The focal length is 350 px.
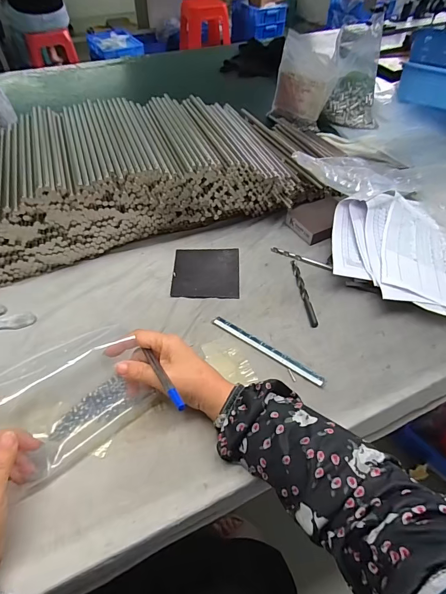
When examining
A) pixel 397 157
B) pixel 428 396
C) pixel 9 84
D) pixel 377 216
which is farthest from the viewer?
pixel 9 84

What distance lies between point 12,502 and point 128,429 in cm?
11.7

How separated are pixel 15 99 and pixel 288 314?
2.975 feet

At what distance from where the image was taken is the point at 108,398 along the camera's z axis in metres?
0.400

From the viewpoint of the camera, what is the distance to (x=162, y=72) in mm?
1044

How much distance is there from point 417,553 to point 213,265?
409mm

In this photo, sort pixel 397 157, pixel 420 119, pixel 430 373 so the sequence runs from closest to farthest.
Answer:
pixel 430 373, pixel 397 157, pixel 420 119

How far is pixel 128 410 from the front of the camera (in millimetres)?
396

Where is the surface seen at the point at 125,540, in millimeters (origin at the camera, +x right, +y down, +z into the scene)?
(-87, 217, 316)

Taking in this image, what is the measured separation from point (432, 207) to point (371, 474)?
0.516m

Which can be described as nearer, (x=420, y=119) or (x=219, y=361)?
(x=219, y=361)

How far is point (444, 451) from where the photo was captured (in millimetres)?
965

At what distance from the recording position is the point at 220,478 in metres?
0.349

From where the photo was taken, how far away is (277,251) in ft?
1.864

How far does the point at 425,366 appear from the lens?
1.433 ft

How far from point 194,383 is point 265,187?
34.0 cm

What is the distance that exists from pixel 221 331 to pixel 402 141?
2.110 feet

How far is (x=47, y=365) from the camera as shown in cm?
37.0

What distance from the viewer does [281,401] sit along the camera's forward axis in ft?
1.201

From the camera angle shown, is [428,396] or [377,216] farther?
[377,216]

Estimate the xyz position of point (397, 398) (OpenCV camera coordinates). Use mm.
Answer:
(201, 117, 410)

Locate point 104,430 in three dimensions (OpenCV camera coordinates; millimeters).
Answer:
(-127, 144, 381)

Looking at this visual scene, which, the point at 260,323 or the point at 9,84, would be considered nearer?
the point at 260,323
